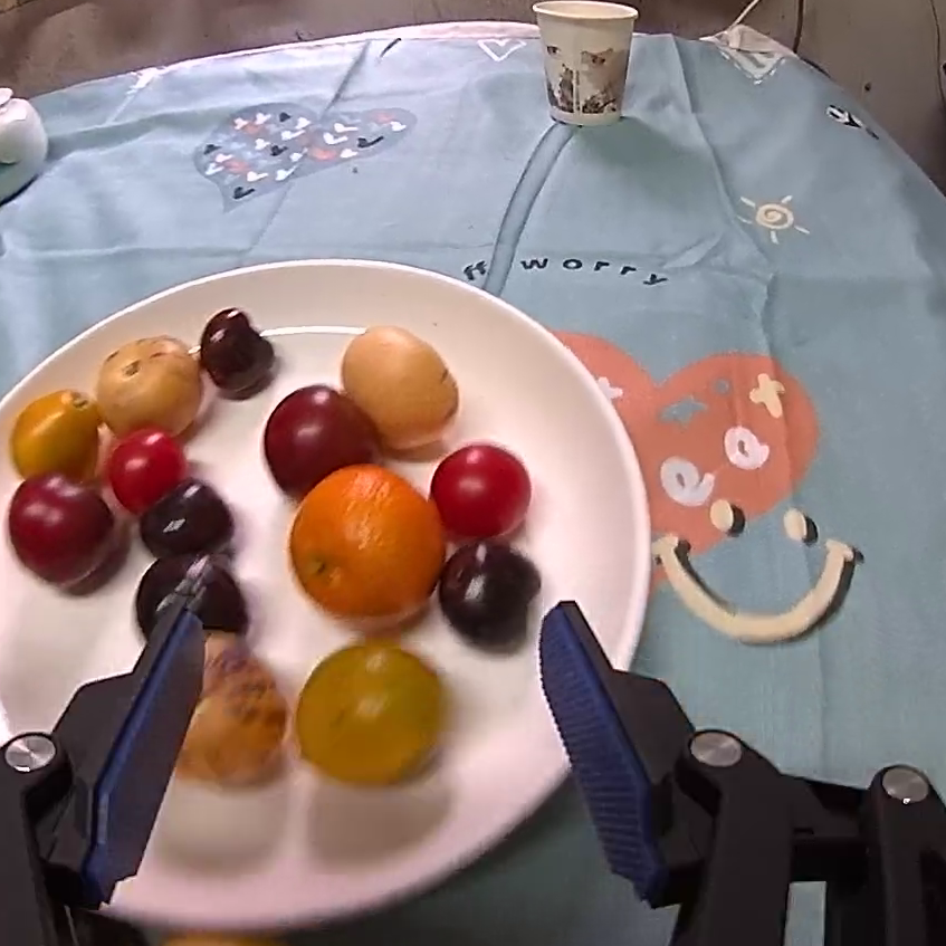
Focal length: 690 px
Before I do anything, I need to know how wide the small tan fruit @ (392, 375) is. Report lengths in mm. No need to be exact. Say it as you would aloud.

thirty-one millimetres

Can you measure the orange @ (368, 542) to the white plate @ (299, 849) in mm? No need to be exact. Say it as you would aloud.

eighty-eight millimetres

What's the span of the small tan fruit @ (392, 375) along its longest direction in mm? No need to be exact. Say it as you would aloud.

forty-four millimetres

open gripper how much for the orange @ (368, 542) in mm? No need to be exact. Say it as you would aloud.

forty-three millimetres

